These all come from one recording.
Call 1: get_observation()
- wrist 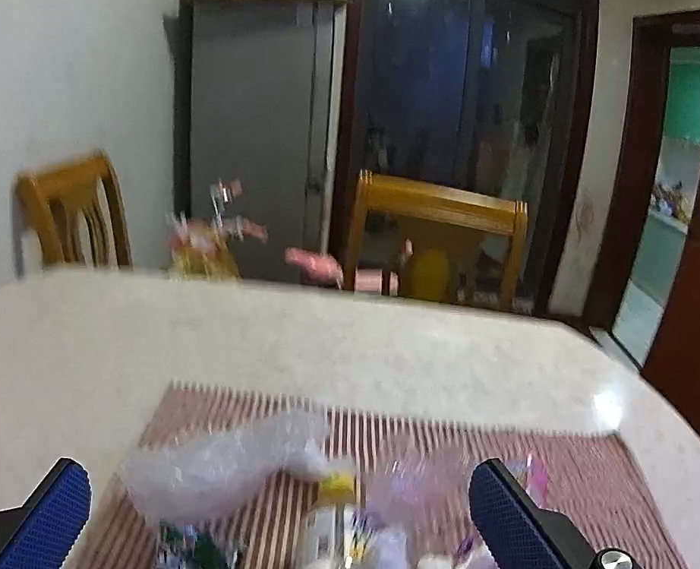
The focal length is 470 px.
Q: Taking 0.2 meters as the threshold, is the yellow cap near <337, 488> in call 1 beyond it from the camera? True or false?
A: True.
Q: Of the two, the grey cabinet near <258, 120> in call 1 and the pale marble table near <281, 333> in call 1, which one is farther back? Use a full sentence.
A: In terms of distance to the camera, between the grey cabinet near <258, 120> in call 1 and the pale marble table near <281, 333> in call 1 the larger belongs to the grey cabinet.
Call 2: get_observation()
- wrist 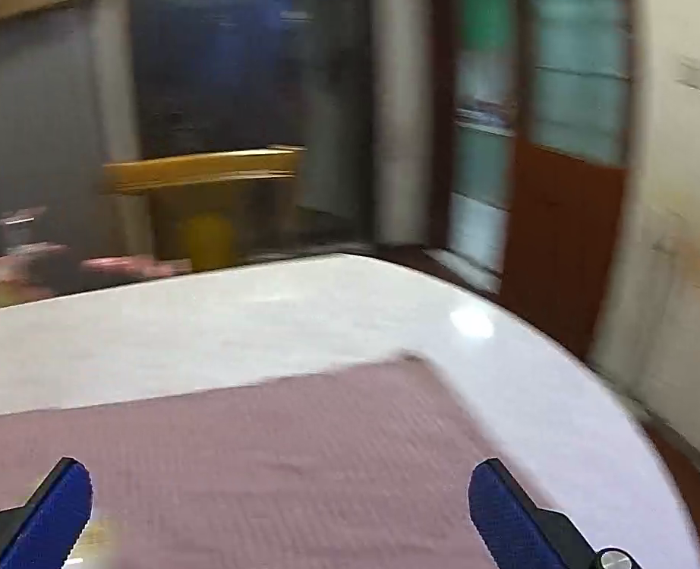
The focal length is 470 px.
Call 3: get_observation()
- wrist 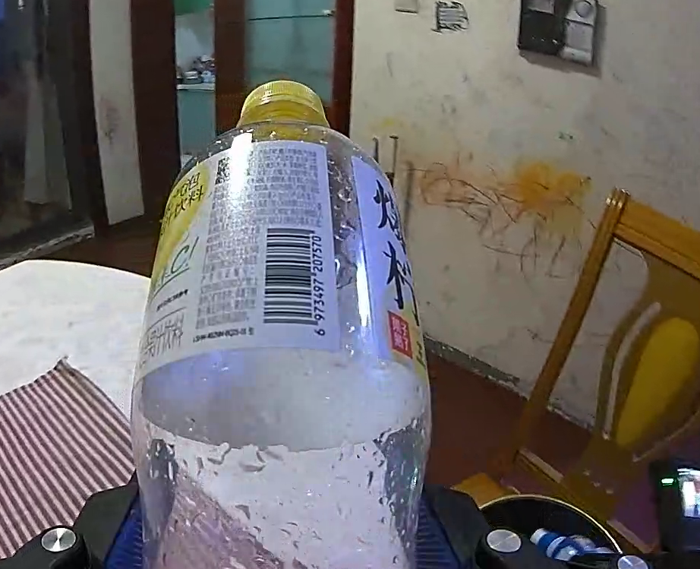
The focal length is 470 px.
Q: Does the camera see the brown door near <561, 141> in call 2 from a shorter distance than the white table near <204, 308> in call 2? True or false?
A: False.
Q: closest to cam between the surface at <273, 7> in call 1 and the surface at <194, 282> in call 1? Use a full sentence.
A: Between the surface at <273, 7> in call 1 and the surface at <194, 282> in call 1, the one closer to the camera is the surface at <194, 282> in call 1.
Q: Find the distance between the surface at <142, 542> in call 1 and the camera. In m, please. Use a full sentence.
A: The distance between the lens and the surface at <142, 542> in call 1 is 0.33 meters.
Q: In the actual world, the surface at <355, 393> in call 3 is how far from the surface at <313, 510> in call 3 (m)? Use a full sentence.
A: Going straight from the surface at <355, 393> in call 3 to the surface at <313, 510> in call 3 covers 0.02 meters.
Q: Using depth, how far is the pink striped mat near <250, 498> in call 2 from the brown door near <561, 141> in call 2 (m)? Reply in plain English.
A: Straight-line distance, the pink striped mat near <250, 498> in call 2 to the brown door near <561, 141> in call 2: 2.27 meters.
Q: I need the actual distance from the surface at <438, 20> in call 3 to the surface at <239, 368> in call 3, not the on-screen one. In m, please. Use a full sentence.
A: The straight-line distance between the surface at <438, 20> in call 3 and the surface at <239, 368> in call 3 is 1.63 meters.
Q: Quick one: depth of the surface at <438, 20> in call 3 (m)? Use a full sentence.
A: As far as I can tell, the surface at <438, 20> in call 3 is 1.39 meters from the camera.
